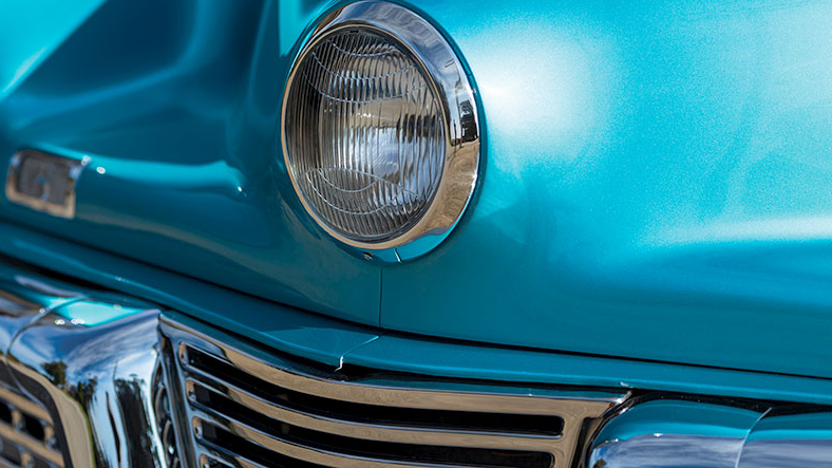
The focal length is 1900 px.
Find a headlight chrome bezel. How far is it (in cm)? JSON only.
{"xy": [447, 97], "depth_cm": 130.2}
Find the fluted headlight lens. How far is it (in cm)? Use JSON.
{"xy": [378, 129], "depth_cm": 134.4}
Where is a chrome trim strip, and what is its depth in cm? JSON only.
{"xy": [365, 427], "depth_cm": 138.3}
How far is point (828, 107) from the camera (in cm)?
125.5
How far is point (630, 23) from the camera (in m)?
1.310
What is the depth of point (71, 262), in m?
1.597
